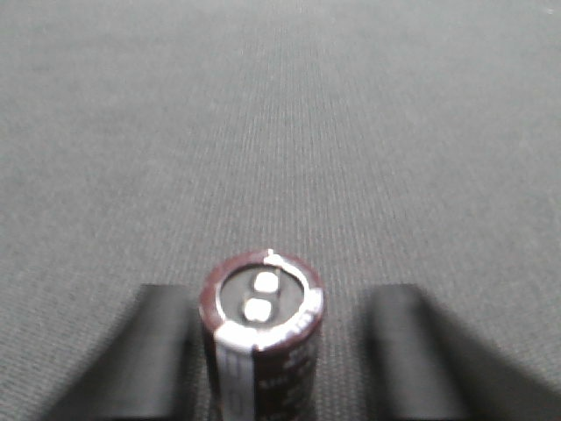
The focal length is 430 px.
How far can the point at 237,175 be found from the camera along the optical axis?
8.28 inches

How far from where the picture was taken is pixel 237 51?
33.9 cm

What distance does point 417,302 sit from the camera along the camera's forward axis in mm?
94

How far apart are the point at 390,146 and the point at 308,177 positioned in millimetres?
58

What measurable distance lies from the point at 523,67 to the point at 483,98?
84 mm

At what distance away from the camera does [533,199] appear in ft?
0.687

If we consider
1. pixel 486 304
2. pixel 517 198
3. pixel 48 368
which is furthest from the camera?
pixel 517 198

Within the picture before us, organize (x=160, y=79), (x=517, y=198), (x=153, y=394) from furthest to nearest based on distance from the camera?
(x=160, y=79) > (x=517, y=198) > (x=153, y=394)

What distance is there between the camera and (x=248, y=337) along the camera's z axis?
7.8 centimetres

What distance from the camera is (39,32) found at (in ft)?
1.108

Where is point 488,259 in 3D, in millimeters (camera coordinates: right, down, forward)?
(85, 25, 177)

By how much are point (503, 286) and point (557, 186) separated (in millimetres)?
85

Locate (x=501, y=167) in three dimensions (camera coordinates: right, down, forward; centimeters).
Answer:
(11.7, -1.6, 22.9)

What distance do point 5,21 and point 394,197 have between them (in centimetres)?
34.4

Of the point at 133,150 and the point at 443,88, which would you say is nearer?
the point at 133,150

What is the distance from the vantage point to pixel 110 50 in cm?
31.8

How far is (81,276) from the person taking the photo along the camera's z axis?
0.156m

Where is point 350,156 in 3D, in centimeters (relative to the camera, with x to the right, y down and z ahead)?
(3.8, -2.2, 23.1)

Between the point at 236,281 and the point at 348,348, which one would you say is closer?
the point at 236,281

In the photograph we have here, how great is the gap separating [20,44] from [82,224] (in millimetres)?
215

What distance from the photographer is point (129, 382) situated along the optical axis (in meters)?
0.071

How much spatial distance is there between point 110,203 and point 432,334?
148mm

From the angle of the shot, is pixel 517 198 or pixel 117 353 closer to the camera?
pixel 117 353
